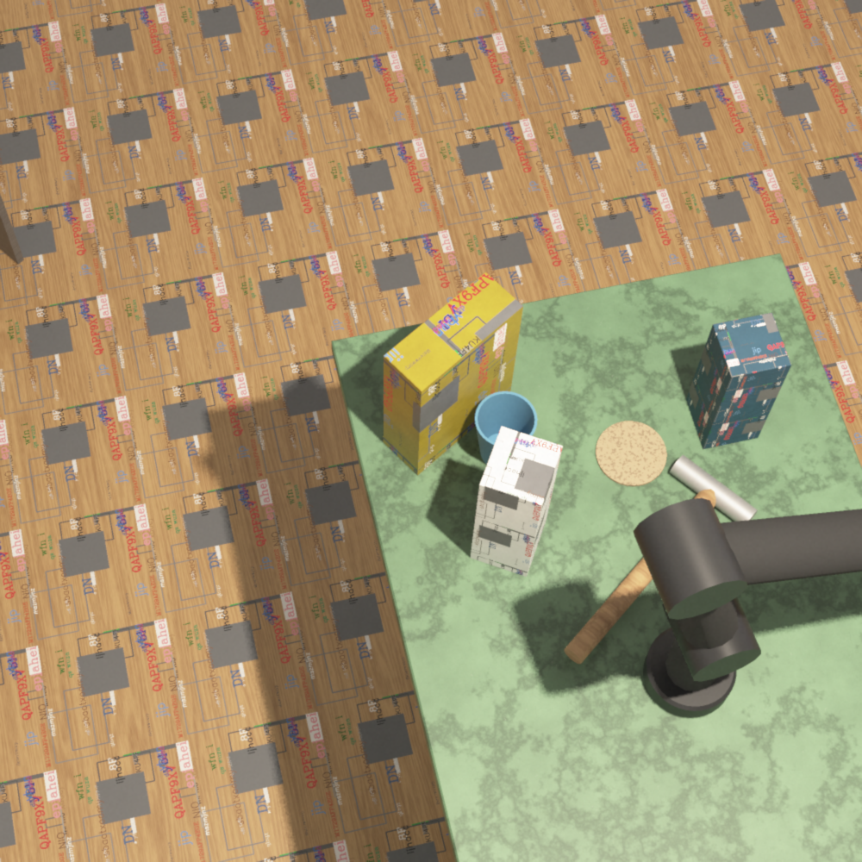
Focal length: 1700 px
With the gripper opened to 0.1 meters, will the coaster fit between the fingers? Yep.
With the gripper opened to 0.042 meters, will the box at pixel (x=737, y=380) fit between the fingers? Nope.
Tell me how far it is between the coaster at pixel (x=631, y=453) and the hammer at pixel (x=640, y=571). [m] 0.16 meters.
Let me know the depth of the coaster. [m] 2.07 meters.
